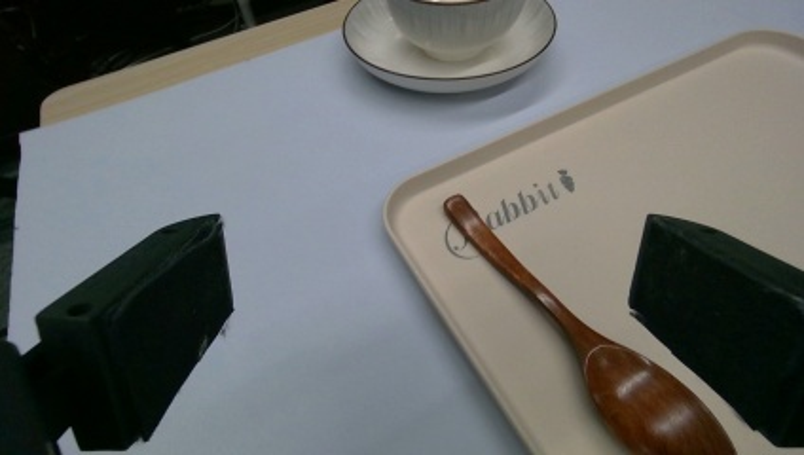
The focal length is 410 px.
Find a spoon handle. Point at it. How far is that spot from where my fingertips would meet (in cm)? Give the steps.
Where the fingertips would meet: at (438, 234), depth: about 11.2 cm
Spoon handle: at (584, 338), depth: about 20.6 cm
Forward = object depth - fingertip depth = 20.6 - 11.2 = 9.4 cm
Right of the fingertips: about 8.2 cm
Down from the fingertips: about 5.4 cm
Distance = sqrt(forward^2 + right^2 + down^2) = sqrt(9.4^2 + 8.2^2 + 5.4^2) = 13.6 cm
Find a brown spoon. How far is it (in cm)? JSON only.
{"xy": [651, 410], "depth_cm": 18.0}
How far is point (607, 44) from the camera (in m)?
0.365
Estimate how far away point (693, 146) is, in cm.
28.5
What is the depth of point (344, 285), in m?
0.242
